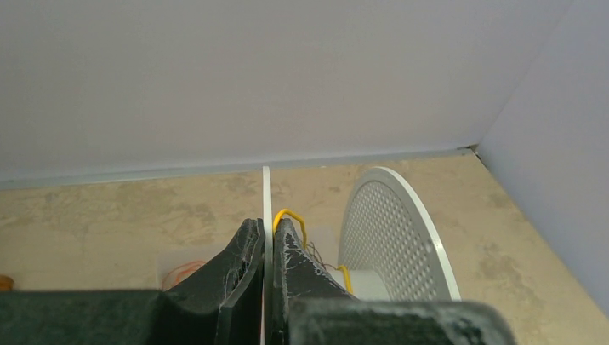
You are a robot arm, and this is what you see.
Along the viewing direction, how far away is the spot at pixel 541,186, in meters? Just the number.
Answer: 0.809
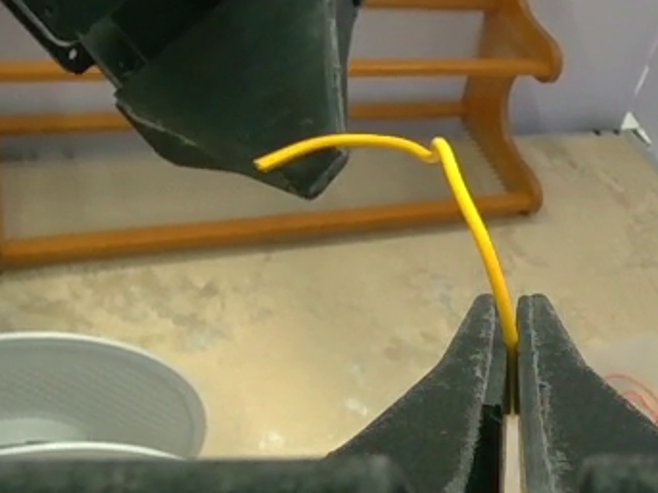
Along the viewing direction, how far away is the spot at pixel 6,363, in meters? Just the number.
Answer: 0.427
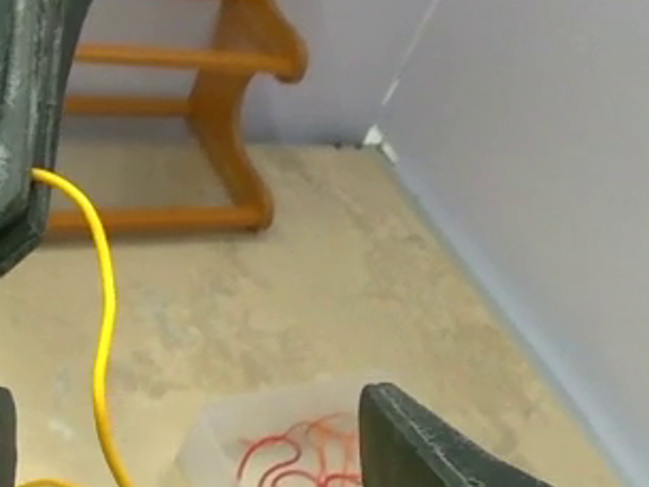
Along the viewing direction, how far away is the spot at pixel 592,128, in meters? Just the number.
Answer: 0.868
